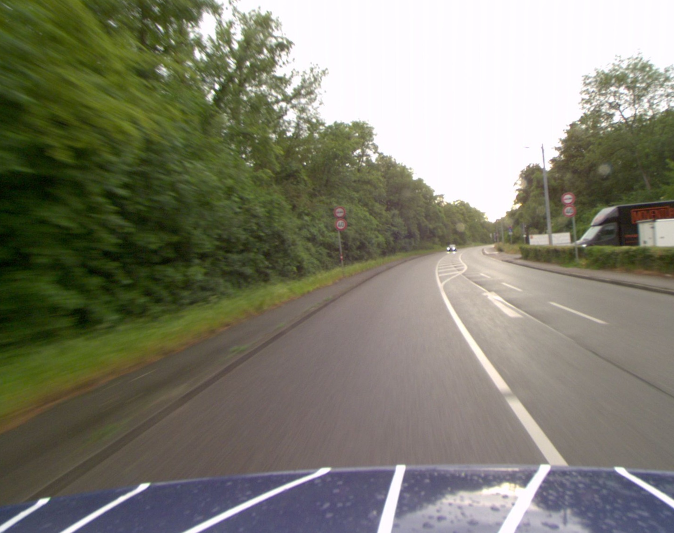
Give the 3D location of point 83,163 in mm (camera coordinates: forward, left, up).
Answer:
(6929, 3650, 1540)

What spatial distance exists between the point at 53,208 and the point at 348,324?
5712mm

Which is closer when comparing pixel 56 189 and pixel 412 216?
pixel 56 189

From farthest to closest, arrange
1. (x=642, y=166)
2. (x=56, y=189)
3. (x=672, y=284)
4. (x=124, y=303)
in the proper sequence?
(x=642, y=166) > (x=672, y=284) > (x=124, y=303) > (x=56, y=189)

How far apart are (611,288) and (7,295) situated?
576 inches

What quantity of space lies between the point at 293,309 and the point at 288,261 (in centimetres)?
740

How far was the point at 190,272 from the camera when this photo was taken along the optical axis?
443 inches

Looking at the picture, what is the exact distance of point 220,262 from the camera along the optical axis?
43.8 ft

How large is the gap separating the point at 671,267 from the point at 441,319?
8.95 metres

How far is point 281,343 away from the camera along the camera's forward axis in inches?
316

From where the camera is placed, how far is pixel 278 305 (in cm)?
1218

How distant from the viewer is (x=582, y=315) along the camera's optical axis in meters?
8.74

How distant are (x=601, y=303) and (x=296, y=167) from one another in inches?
845

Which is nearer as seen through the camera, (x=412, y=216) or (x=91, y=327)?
(x=91, y=327)

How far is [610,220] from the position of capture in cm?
2149

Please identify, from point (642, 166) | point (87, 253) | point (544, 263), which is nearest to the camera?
point (87, 253)

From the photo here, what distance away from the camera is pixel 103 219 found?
8.21m

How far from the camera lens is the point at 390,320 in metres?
9.81

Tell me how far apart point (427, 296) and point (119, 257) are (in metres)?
8.70

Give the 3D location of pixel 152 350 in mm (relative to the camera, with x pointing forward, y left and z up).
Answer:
(6766, 2598, -1212)

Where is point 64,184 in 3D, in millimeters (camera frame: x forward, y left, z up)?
(6558, 3690, 1153)

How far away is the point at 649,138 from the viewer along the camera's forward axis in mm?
34844

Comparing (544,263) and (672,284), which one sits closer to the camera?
(672,284)
